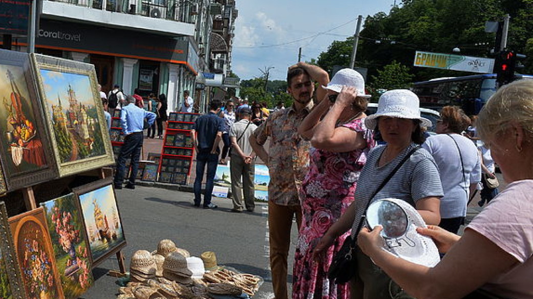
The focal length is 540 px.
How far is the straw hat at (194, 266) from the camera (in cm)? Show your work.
Edges: (195, 256), (195, 279)
True size ≈ 22.3 cm
Size in pixels = 279 - 256 = 23 px
Distance from the camera = focal length * true size / size in pixels = 540 * 22.3 / 23 = 523.6 cm
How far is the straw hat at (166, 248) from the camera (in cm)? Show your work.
Edges: (156, 249), (177, 249)
True size ≈ 22.6 cm
Size in pixels = 177 - 156 = 21 px
Distance from the camera = focal length * true size / size in pixels = 540 * 22.6 / 21 = 581.1 cm
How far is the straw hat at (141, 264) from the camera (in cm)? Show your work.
Edges: (129, 266), (156, 266)
True size ≈ 25.8 cm
Size in pixels = 156 - 129 = 27 px
Distance from the camera = focal length * true size / size in pixels = 540 * 25.8 / 27 = 516.0 cm
